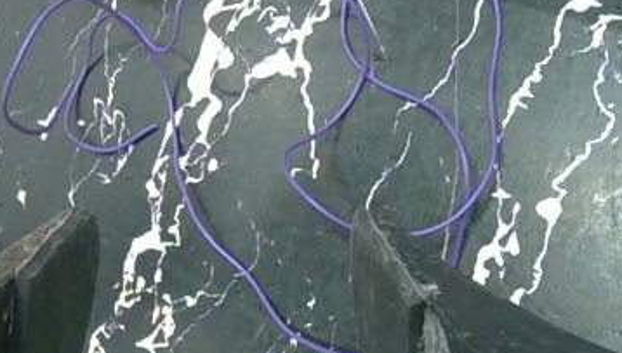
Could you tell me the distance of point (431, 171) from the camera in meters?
0.25

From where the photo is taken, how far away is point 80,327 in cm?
13.4

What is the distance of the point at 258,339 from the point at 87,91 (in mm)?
136

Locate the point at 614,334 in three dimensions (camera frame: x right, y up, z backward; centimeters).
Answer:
(8.5, -4.4, -22.1)

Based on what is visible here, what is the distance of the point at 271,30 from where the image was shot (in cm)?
29.0

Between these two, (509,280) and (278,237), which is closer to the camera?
(509,280)

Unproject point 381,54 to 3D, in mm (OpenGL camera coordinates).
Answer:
(25, 43, -269)

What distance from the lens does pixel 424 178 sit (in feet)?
0.83

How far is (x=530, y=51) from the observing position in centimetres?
24.8

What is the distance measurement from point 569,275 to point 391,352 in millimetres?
137

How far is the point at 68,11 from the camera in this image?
0.34 meters

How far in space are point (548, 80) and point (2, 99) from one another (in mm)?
242

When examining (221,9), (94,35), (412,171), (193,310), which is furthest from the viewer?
(94,35)

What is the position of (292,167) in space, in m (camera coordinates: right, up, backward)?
(-0.007, 0.003, -0.275)

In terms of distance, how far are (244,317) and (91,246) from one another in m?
0.13

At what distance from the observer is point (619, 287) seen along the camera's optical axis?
0.732ft

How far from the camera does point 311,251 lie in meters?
0.27

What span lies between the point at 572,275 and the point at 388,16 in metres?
0.11

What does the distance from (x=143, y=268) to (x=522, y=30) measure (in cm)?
16.4

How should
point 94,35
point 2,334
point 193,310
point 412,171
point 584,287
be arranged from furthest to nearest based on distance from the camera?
point 94,35 → point 193,310 → point 412,171 → point 584,287 → point 2,334

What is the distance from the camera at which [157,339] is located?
0.28m

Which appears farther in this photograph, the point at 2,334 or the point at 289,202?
the point at 289,202

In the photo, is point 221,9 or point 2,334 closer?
point 2,334
